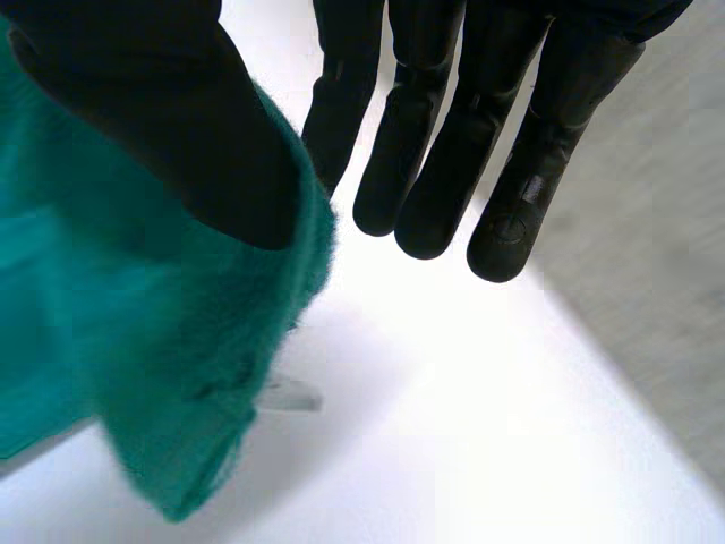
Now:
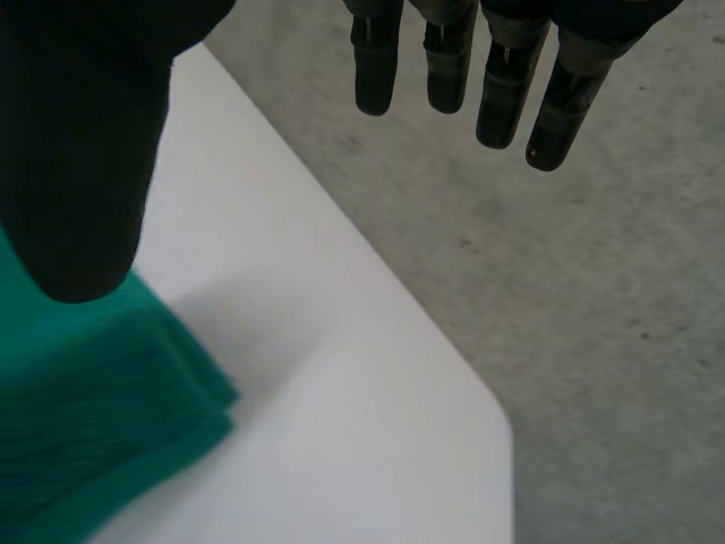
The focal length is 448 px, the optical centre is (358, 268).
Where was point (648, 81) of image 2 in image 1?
out of view
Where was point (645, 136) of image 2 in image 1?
out of view
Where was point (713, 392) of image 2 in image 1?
out of view
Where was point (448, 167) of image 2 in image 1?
[653, 260]
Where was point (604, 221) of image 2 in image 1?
out of view
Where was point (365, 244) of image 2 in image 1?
[557, 329]
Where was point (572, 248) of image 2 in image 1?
out of view
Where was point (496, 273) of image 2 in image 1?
[712, 376]
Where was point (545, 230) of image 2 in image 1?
out of view
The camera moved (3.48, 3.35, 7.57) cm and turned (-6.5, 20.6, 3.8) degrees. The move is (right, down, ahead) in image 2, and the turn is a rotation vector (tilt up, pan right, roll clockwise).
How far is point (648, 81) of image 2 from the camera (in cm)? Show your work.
Match in image 1: out of view, so can't triangulate
Depth ≈ 48.6 cm
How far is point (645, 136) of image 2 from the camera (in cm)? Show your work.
Match in image 1: out of view, so can't triangulate
Depth ≈ 50.1 cm
